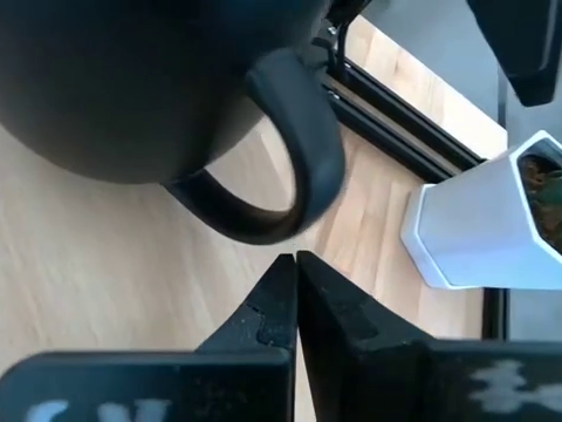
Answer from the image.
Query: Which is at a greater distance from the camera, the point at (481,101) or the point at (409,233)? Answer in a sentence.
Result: Of the point at (481,101) and the point at (409,233), the one sitting further away is the point at (481,101).
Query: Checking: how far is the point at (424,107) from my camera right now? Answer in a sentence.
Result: Measured from the camera, the point at (424,107) is 52.4 centimeters away.
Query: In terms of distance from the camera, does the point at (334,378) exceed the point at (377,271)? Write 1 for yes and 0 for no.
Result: 0
